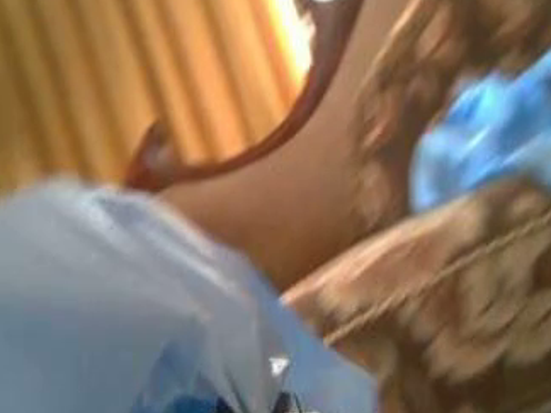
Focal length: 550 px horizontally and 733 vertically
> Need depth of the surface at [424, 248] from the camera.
Roughly 78.4 cm from the viewpoint.
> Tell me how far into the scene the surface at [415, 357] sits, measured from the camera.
About 74.8 cm.
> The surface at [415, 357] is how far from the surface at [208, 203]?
roughly 102.6 cm
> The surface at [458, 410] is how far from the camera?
Depth: 73.3 cm.
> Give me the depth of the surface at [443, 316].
Maybe 74.5 cm.
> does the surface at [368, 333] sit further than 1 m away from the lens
No
